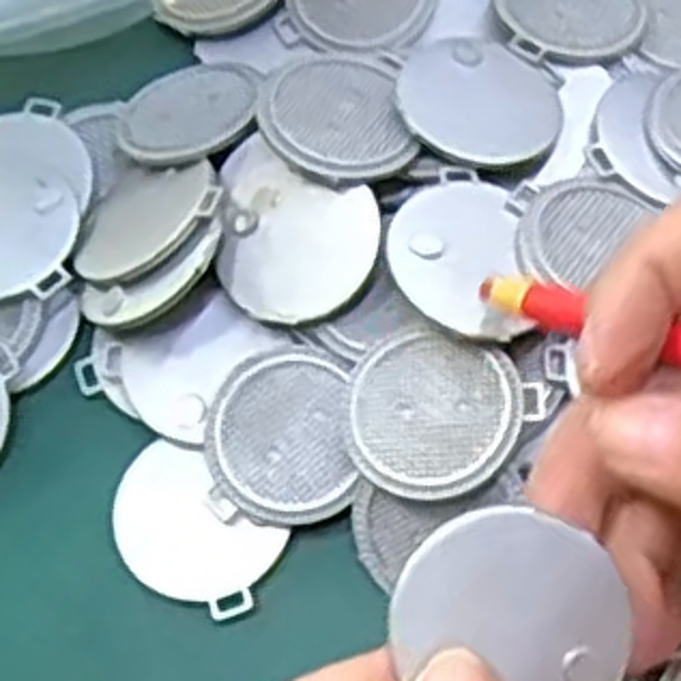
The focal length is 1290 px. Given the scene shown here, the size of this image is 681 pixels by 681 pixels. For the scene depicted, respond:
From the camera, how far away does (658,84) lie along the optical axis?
1.034ft

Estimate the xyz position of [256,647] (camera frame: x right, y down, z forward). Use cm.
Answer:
(-1.9, 6.9, 29.3)

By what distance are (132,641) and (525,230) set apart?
129mm

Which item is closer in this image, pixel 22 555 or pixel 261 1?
pixel 22 555

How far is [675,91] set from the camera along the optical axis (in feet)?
1.03

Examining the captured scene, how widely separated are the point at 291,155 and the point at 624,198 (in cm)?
7.9

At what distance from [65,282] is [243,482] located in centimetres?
6.8

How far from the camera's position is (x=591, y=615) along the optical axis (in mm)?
220

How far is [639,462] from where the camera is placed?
22.4 cm

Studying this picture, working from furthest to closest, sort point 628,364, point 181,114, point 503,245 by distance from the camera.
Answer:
point 181,114 → point 503,245 → point 628,364

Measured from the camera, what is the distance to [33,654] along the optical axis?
296mm

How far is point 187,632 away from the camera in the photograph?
29.4 cm

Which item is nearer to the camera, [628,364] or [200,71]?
[628,364]

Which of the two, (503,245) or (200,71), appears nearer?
(503,245)

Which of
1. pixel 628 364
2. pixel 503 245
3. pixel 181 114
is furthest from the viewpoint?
pixel 181 114

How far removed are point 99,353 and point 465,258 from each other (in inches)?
3.72

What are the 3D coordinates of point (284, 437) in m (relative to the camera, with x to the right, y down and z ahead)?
(-0.013, 0.022, 0.298)

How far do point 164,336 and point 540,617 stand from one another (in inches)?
5.13

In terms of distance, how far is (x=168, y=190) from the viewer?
317mm

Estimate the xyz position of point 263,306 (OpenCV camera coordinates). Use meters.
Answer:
(-0.018, -0.008, 0.303)

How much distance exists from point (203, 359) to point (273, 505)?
0.04 m

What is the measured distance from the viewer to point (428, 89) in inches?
12.19

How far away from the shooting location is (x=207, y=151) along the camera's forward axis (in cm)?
31.7
